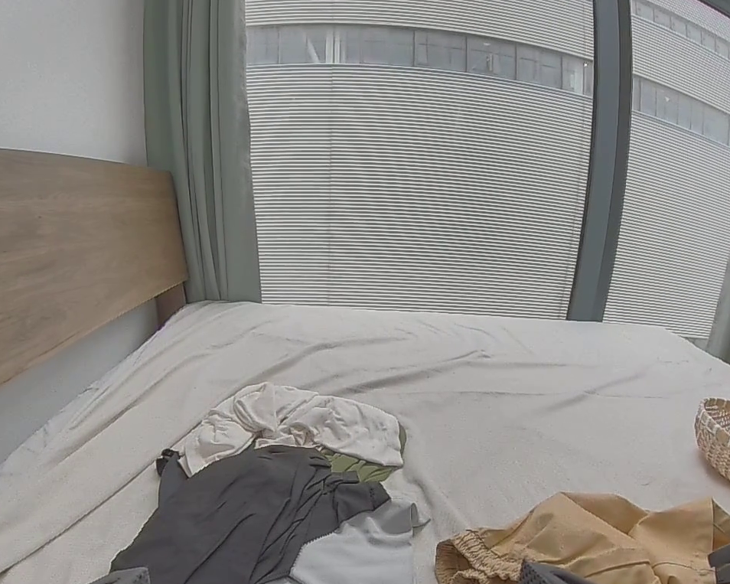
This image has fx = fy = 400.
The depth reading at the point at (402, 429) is 63.3 centimeters.
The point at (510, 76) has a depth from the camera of 144.8 centimeters.
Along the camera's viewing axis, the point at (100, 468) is 45.2 centimeters out.
